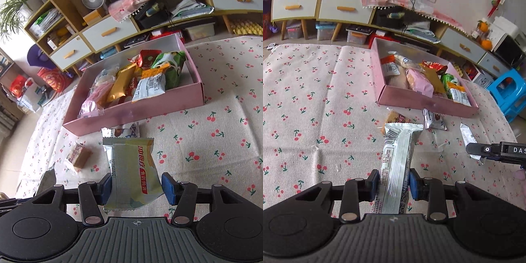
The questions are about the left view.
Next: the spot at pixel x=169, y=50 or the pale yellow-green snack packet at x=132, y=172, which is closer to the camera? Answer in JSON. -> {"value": "pale yellow-green snack packet at x=132, y=172"}
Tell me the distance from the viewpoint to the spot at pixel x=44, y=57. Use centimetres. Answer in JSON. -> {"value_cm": 110.4}
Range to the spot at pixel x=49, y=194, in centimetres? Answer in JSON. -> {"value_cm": 7.6}
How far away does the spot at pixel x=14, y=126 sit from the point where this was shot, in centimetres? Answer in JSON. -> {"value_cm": 196.7}
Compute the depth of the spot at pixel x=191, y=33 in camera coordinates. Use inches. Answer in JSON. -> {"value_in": 32.8}
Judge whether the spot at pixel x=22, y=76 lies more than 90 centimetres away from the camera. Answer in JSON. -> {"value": true}
